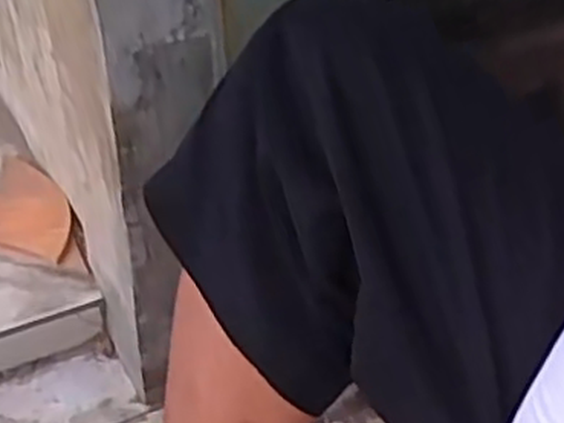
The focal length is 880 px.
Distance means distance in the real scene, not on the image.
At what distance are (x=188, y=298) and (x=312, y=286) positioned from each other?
8.8cm

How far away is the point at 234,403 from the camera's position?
0.563m

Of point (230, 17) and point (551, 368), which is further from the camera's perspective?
point (230, 17)

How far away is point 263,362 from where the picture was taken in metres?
0.552

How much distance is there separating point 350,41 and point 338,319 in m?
0.193

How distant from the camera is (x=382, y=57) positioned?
0.636 metres

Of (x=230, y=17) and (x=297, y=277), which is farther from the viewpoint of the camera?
(x=230, y=17)

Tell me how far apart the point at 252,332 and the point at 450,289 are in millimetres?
313

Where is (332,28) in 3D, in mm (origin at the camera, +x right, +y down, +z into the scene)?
(34, -119, 580)

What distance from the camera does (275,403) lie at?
56.6 cm

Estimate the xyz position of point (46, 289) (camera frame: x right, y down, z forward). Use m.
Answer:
(-0.262, 0.088, 0.999)

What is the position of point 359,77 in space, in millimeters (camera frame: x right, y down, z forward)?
(56, -96, 633)

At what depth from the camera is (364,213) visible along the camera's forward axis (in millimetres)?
718

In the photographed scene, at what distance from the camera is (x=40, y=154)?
45.94 inches

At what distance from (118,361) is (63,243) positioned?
6.30 inches

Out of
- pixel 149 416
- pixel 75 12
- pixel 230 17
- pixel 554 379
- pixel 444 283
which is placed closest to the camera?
pixel 554 379

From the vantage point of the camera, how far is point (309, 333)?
542 millimetres

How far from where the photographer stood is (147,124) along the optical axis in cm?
73.7

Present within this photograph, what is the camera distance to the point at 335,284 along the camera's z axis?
532 mm

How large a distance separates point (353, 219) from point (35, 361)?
1.489 ft

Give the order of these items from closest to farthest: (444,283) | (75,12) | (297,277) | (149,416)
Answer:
(297,277) → (75,12) → (444,283) → (149,416)

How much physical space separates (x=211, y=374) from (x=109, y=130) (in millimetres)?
257

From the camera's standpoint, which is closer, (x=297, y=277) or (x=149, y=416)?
(x=297, y=277)
